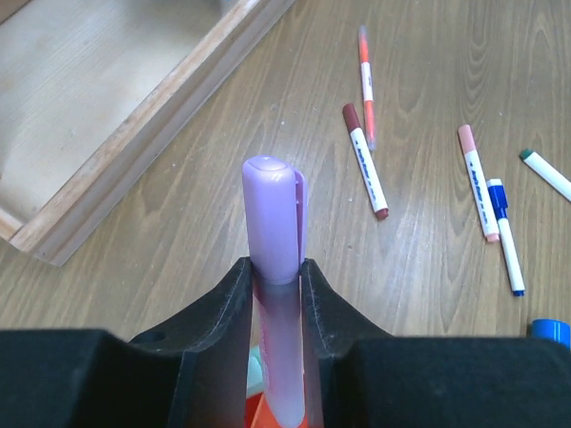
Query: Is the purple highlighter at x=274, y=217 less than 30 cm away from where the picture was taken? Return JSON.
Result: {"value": true}
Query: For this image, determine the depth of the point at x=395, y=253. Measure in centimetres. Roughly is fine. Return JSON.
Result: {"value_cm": 34}
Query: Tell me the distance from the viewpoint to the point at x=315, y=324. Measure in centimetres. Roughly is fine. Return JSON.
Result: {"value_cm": 8}
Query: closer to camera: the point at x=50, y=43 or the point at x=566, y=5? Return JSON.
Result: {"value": "point at x=50, y=43"}
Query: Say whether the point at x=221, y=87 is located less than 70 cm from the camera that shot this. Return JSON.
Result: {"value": true}
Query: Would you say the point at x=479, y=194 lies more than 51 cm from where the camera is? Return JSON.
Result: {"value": false}
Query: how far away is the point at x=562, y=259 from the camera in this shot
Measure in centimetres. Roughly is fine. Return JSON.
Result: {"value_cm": 35}
